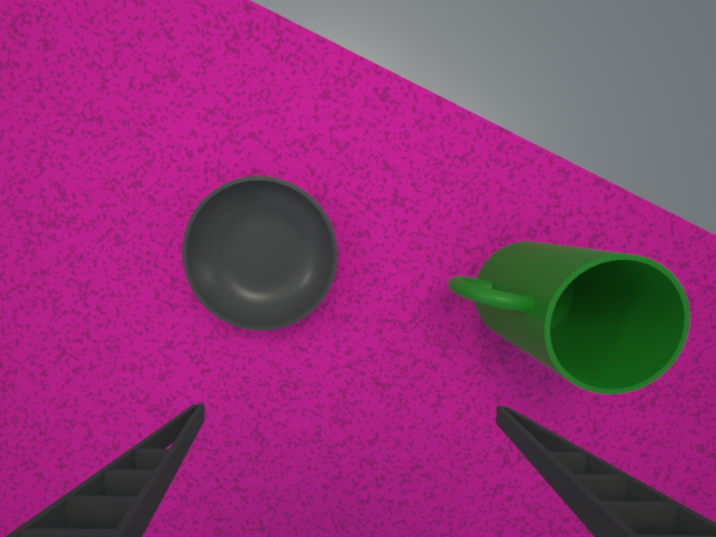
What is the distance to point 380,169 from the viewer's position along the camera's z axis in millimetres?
303

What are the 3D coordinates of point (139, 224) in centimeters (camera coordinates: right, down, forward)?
(-16.6, -3.3, 28.7)

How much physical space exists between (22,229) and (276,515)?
0.998 ft

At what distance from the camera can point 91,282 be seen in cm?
28.8

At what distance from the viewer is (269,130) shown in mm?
289

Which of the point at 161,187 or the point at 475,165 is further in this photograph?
the point at 475,165

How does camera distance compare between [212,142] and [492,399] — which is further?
[492,399]

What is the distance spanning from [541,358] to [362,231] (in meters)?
0.143

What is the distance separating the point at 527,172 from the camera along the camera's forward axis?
0.316 m

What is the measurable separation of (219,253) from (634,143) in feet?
4.090

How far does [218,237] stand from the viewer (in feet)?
0.951

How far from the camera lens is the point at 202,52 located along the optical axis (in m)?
0.276

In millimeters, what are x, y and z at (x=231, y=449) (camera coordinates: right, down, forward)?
(-104, 147, 319)

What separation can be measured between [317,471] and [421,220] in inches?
8.60

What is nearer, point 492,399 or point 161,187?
point 161,187

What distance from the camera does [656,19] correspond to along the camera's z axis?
3.706 ft

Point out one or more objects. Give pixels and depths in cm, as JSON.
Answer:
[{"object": "bowl", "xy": [259, 253], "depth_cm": 29.6}, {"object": "mug", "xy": [591, 319], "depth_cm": 30.5}]

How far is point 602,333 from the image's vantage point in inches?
11.39
